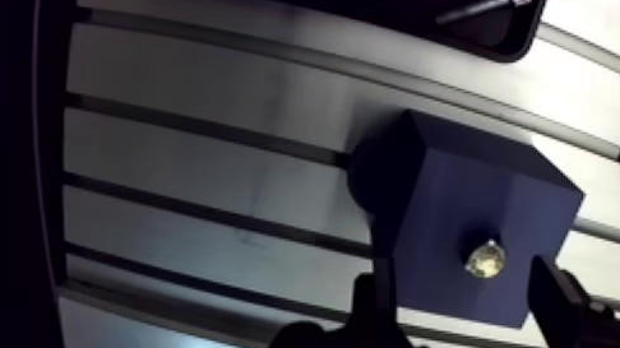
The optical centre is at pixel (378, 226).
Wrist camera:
Q1. Report x, y, z in cm for the metal bolt, relative to the camera, with axes x forward, y left, z up.
A1. [20.0, -4.4, -1.2]

